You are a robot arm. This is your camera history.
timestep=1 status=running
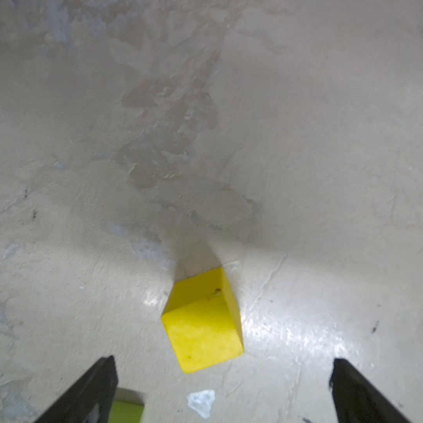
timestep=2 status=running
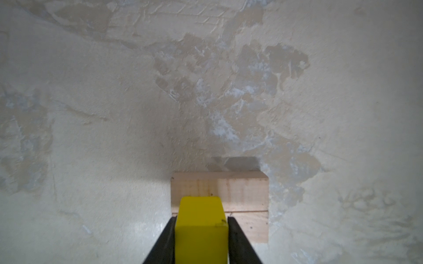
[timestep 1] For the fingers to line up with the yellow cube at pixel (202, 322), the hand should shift 0.008m left.
